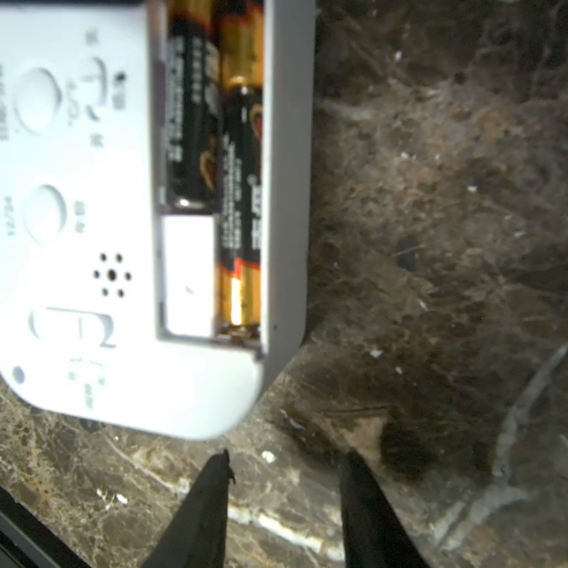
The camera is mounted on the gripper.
Say the move that gets the fingers lined up with the battery seen at <193, 100>. Roughly is fine.
Answer:
Slide 1 inch to the left and 3 inches up.
